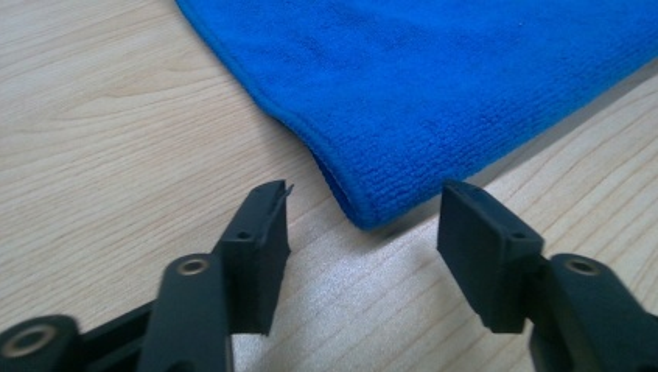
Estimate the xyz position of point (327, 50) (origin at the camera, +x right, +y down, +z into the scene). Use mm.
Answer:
(-1, -66, 164)

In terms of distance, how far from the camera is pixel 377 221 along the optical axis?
10.7 centimetres

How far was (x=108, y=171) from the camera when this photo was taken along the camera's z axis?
0.131 metres

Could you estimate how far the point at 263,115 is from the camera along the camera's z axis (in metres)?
0.145

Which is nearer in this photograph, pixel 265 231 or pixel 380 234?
pixel 265 231

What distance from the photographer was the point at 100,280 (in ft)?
0.359

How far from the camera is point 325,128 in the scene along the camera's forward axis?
0.119 meters

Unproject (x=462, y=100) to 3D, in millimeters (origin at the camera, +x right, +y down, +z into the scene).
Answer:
(51, -32, 128)

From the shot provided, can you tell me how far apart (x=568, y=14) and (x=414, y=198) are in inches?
5.39

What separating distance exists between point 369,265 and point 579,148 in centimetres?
10.0

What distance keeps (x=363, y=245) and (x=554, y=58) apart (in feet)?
0.377

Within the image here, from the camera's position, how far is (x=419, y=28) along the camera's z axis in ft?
0.553

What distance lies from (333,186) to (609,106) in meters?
0.129

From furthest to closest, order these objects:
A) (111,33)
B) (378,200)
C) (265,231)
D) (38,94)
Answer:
(111,33)
(38,94)
(378,200)
(265,231)

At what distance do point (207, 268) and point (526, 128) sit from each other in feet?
0.397

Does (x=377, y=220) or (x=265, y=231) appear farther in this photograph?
(x=377, y=220)

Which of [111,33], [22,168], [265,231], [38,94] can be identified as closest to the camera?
[265,231]

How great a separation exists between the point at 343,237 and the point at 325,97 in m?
0.059

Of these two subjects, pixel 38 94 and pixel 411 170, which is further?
pixel 38 94

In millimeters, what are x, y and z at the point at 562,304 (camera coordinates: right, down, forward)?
(40, 20, 57)

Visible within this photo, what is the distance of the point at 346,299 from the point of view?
0.350 feet

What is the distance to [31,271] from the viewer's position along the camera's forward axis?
111mm

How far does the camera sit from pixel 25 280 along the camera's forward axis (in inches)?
4.31
